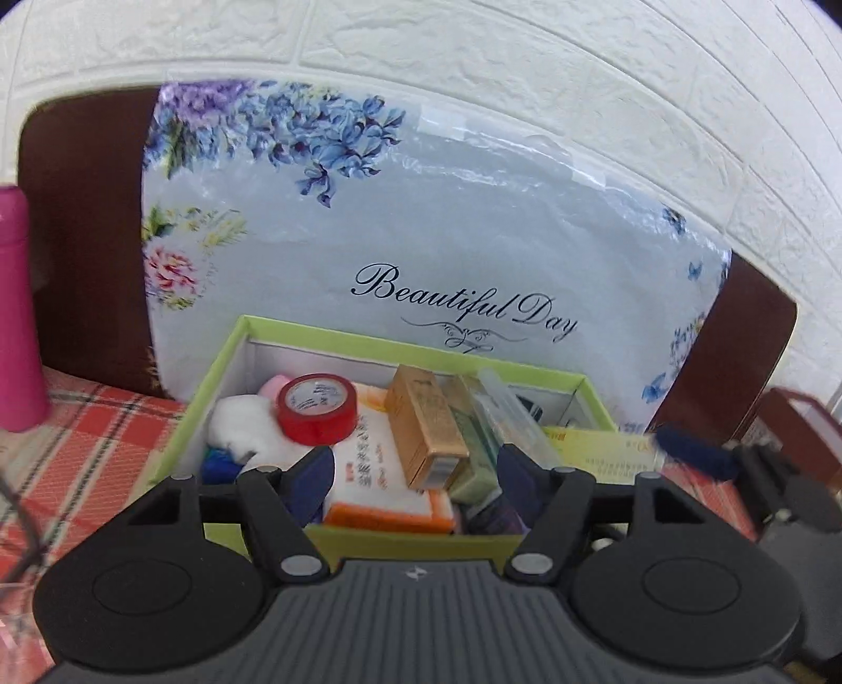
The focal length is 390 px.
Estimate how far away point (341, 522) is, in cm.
17.4
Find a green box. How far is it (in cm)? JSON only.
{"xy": [261, 348], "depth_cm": 27.3}
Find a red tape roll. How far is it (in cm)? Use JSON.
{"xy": [317, 407], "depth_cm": 20.9}
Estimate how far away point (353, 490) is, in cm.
18.4
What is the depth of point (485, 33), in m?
0.192
